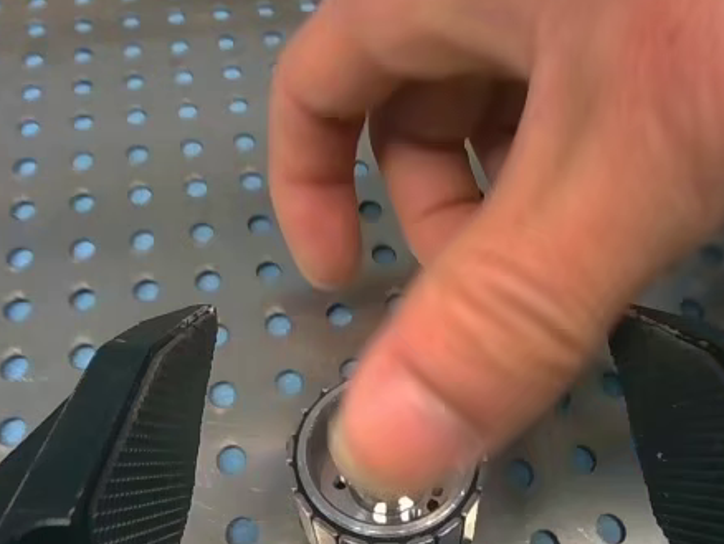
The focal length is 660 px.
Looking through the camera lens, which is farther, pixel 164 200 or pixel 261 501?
pixel 164 200

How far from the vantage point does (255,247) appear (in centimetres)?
18.7

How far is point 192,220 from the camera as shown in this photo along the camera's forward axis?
7.54 inches

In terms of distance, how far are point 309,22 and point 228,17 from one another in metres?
0.143

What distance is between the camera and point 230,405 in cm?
16.3

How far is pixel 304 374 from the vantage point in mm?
167

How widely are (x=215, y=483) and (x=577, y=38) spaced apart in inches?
4.84

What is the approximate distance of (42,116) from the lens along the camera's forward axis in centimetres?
20.9

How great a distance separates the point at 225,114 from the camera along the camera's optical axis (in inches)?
8.39

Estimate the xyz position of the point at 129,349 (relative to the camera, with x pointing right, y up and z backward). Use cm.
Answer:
(-2.9, -1.0, -8.1)

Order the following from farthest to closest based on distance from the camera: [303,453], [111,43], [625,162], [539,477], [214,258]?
[111,43]
[214,258]
[539,477]
[303,453]
[625,162]

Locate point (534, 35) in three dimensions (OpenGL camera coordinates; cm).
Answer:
(2.1, 2.9, -8.0)

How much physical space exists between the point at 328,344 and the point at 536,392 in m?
0.092

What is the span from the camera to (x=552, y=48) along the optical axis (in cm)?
7.7

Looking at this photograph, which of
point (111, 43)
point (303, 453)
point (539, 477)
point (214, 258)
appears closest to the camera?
point (303, 453)

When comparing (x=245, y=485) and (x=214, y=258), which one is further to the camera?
(x=214, y=258)

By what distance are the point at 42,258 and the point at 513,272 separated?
0.150 metres

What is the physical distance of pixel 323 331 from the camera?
6.87 inches

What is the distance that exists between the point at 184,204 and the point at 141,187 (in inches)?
0.62

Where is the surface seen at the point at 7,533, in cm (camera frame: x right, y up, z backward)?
(-3.1, -2.3, -5.6)

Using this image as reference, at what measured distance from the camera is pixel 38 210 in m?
0.190

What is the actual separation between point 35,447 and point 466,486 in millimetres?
79

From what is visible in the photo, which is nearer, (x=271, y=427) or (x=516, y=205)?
(x=516, y=205)
